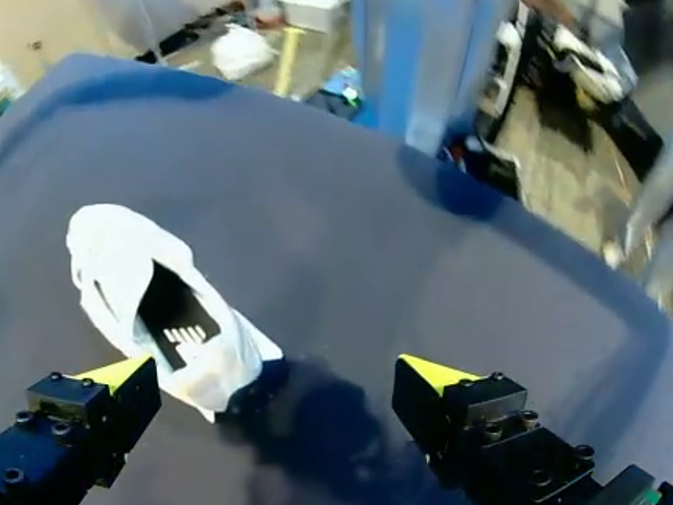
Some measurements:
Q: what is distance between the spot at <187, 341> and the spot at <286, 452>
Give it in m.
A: 0.134 m
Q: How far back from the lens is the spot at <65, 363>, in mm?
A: 268 mm
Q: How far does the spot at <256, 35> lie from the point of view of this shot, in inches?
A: 63.2 in
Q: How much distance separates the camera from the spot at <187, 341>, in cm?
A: 25.7 cm
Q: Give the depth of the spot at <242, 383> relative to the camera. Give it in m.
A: 0.207 m
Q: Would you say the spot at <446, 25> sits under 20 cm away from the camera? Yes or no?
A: no
